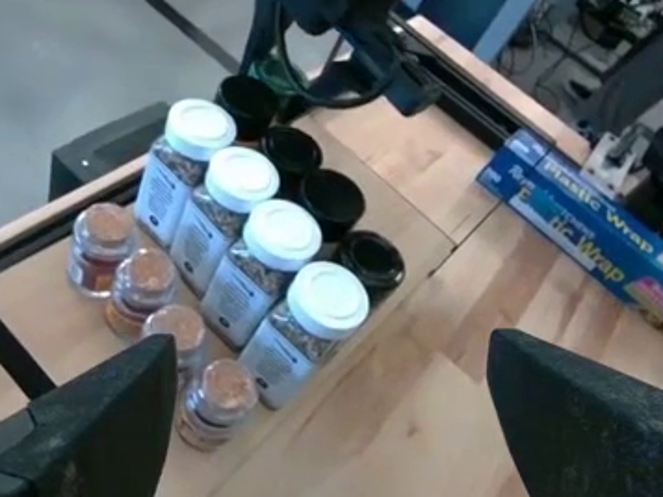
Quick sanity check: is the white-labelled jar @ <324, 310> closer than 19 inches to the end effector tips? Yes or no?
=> yes
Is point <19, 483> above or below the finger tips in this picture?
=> below
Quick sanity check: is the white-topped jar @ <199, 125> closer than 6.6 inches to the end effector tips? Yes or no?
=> no
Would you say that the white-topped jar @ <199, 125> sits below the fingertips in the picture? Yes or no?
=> no
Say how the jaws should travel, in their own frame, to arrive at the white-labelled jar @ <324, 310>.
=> 0.7 inches to the right / 3.4 inches down / 8.0 inches forward
